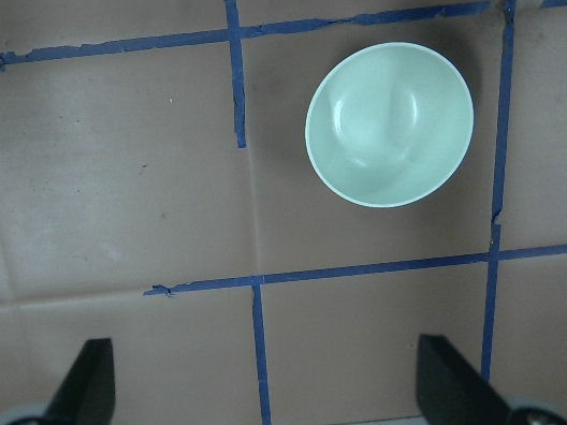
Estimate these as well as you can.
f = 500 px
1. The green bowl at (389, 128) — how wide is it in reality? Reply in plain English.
Around 13.3 cm across.
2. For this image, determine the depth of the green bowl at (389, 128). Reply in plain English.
Estimated at 44.8 cm.
